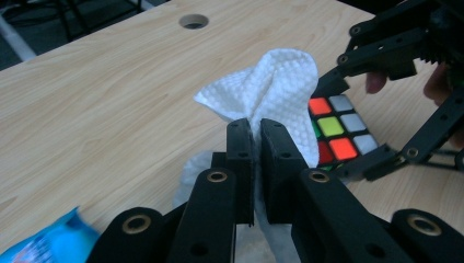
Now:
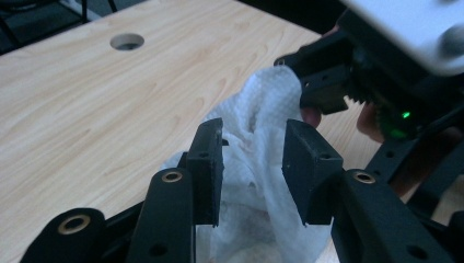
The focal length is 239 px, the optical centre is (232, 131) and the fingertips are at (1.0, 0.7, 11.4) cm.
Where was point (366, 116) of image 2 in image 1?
[435, 80]
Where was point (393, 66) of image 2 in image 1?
out of view
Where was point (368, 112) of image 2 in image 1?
[438, 75]
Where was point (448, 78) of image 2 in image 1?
out of view
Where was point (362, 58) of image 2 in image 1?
[439, 20]
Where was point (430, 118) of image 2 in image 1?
out of view
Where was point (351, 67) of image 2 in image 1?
[427, 29]
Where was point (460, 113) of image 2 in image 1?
out of view
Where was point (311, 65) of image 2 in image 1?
[385, 30]
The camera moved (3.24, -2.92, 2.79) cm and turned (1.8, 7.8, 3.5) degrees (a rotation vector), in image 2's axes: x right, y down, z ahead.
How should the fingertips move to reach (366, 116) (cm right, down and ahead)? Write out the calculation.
In image 1: (435, 80)
Lens distortion: small
Corrected for the turn = (435, 80) rotated by (-1.8, -7.8, -3.5) degrees = (381, 82)
Disparity in y = 82 − 116 = -34 px
Pixels from centre = 82 − 131 = -49 px
Depth = (focal length × move down − pixels from centre × move ahead) / disparity = (239 × (-2.92) − (-49) × 2.79) / (-34) = (-697.88 − (-136.71)) / (-34) = -561.17 / (-34) = 16.5 cm
Right of the camera = (x − centre x) × depth / focal length = (366 − 232) × 16.5 / 239 = 9.3 cm
Down from the camera = (y − centre y) × depth / focal length = (116 − 131) × 16.5 / 239 = -1.0 cm
Offset = (right, down, depth) − fingertips = (9.3, -1.0, 16.5) − (1.0, 0.7, 11.4) = (8.3, -1.7, 5.1) cm
Would closing now pinch that exact spot? no
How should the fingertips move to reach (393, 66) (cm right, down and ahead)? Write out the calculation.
In image 1: out of view, so can't triangulate
Depth ≈ 10.6 cm
Right of the camera ≈ 7.3 cm
Down from the camera ≈ -2.9 cm
Offset = (right, down, depth) − fingertips = (7.3, -2.9, 10.6) − (1.0, 0.7, 11.4) = (6.3, -3.6, -0.8) cm
Would closing now pinch that exact spot? no
